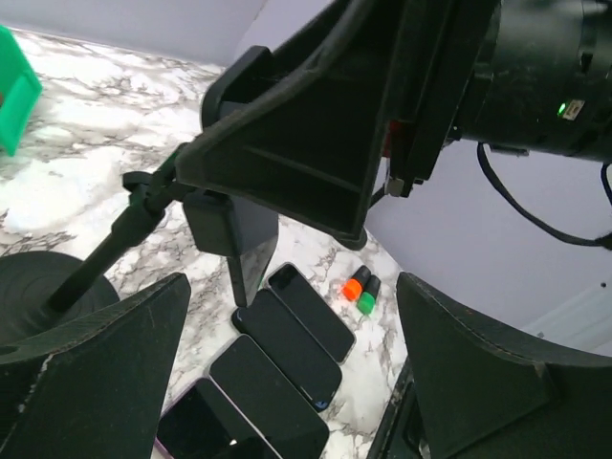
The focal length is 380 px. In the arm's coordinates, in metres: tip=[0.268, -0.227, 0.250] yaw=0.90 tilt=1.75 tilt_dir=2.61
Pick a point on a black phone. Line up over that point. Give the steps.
Black phone: at (243, 372)
Where the gripper would land: (292, 281)
Error right in the image ~ 0.092 m (measured in the arm's xy plane; from this camera angle, the point appears left of the landing spot)
Error up in the image ~ 0.110 m (measured in the arm's xy plane; from this camera angle, the point appears below the landing spot)
Image right, in the arm's axes = (cos(yaw), sin(yaw)) = (cos(0.90), sin(0.90)) = (0.622, 0.783)
Image up, in the arm's axes = (-sin(yaw), cos(yaw)) = (-0.783, 0.622)
Move = error right * image right + error up * image up = 0.092 * (0.622, 0.783) + 0.110 * (-0.783, 0.622) = (-0.029, 0.140) m
New position = tip + move = (0.268, -0.227) + (-0.029, 0.140) = (0.239, -0.087) m
Distance to move = sqrt((-0.029)**2 + 0.140**2) = 0.143 m
Lined up to begin with (within 0.02 m)? 0.143 >= 0.02, so no
